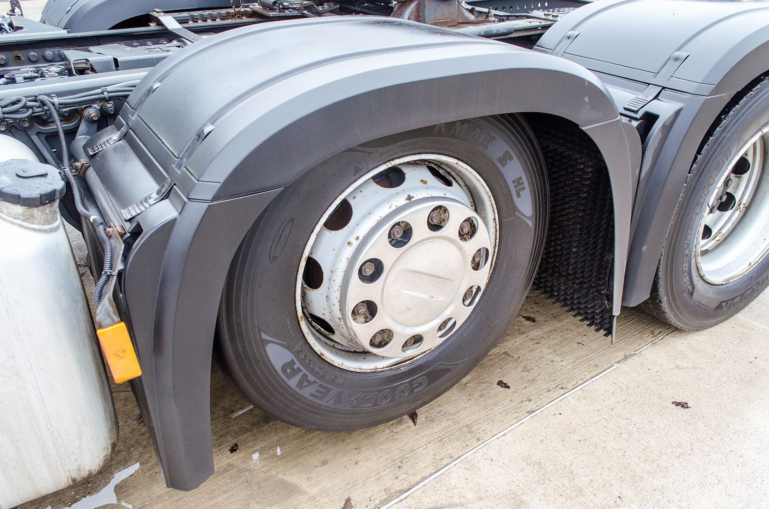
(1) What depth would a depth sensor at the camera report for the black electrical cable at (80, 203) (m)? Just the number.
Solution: 1.82
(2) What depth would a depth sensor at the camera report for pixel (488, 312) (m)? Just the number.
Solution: 2.38
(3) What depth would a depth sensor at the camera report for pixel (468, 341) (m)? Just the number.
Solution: 2.37
